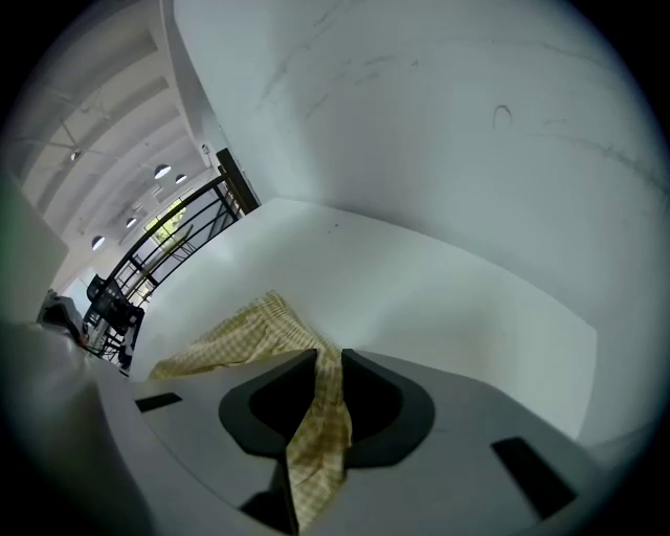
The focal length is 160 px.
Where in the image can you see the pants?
(235, 337)

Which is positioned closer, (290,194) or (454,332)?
(454,332)

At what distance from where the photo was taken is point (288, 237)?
270 mm

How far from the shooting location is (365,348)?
0.112 metres

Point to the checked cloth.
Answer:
(315, 428)

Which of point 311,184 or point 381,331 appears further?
point 311,184

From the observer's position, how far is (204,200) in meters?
2.577

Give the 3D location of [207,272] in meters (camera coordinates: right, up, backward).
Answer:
(-0.276, -0.004, -0.299)

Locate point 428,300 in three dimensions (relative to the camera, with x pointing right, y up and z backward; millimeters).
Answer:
(81, -25, -120)

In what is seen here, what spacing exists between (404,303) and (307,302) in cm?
9.4

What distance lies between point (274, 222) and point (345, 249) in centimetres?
22.2

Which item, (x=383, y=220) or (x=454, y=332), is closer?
(x=454, y=332)

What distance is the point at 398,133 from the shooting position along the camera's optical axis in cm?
12.1

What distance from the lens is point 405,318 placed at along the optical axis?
0.385 feet

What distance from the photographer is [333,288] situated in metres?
0.163

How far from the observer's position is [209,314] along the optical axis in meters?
0.200

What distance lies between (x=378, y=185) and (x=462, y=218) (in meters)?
0.108

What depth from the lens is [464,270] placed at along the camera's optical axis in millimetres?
125

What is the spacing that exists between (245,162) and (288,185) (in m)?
0.443
